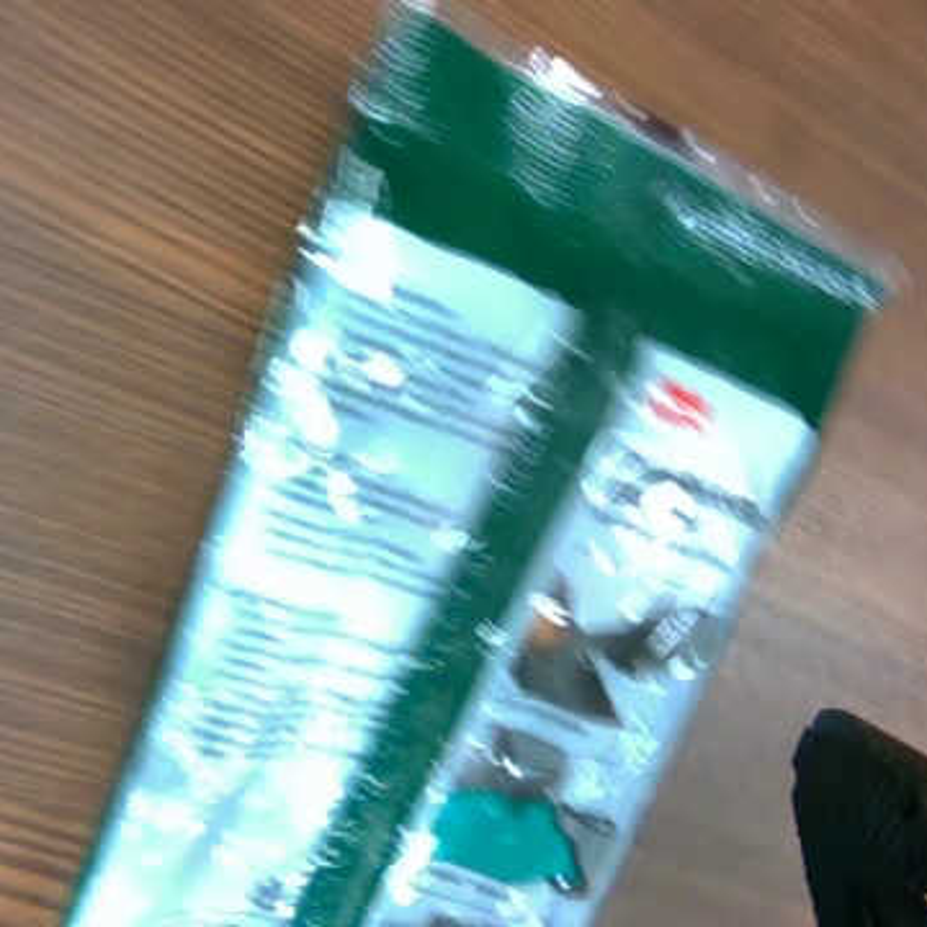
Prompt: Quick sanity check: is the green packet closer than 30 centimetres to the end effector tips?
Response: Yes.

